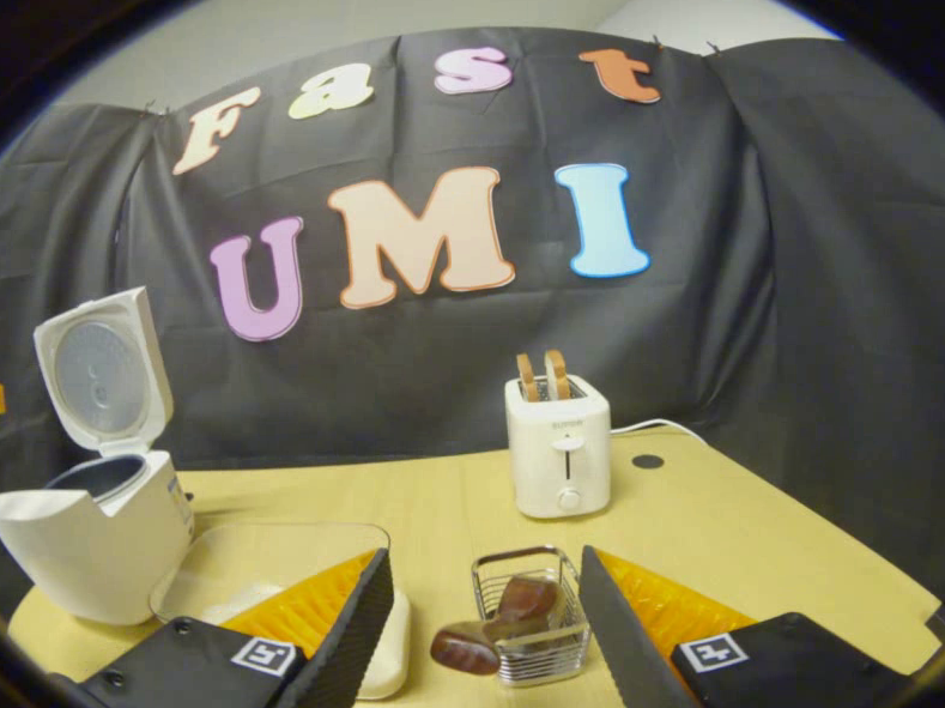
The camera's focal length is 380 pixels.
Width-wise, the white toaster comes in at 0.126 meters.
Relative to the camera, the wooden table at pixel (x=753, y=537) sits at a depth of 0.373 meters.
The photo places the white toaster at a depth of 0.459 meters.
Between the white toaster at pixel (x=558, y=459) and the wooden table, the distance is 0.288 meters.
